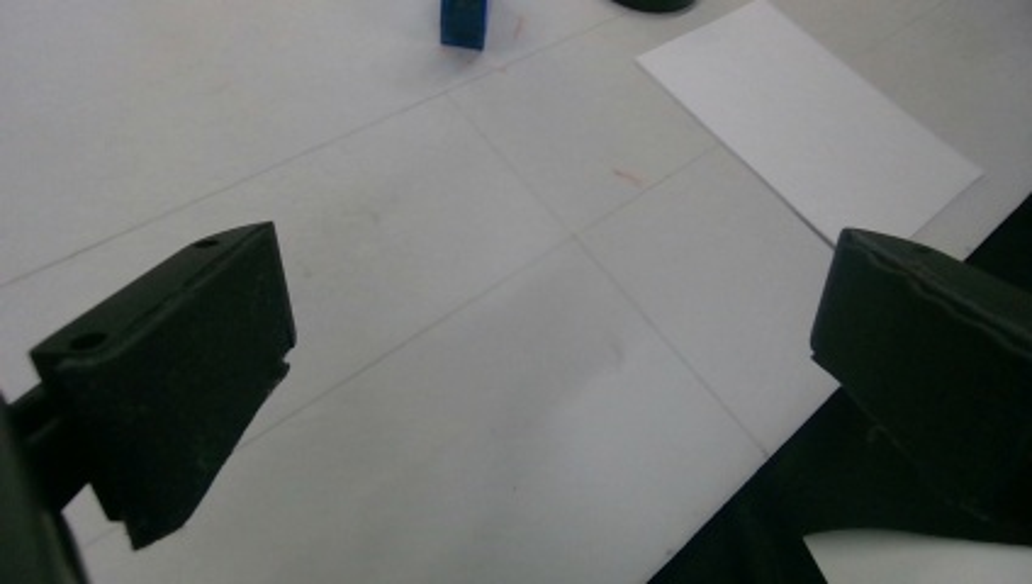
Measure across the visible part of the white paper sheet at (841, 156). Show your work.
Physical span ≈ 14.8 cm
Endpoints: (686, 34), (925, 222)
Span in the image = sqrt((925 - 686)^2 + (222 - 34)^2) = 304 px
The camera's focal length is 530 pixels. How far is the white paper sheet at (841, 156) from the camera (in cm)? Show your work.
Depth = focal length * physical span / span in the image = 530 * 14.8 / 304 = 25.8 cm
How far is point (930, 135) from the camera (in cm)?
26.9
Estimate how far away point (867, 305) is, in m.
0.08
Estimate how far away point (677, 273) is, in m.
0.21
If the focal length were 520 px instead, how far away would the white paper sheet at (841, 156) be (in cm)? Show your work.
Depth = focal length * physical span / span in the image = 520 * 14.8 / 304 = 25.3 cm
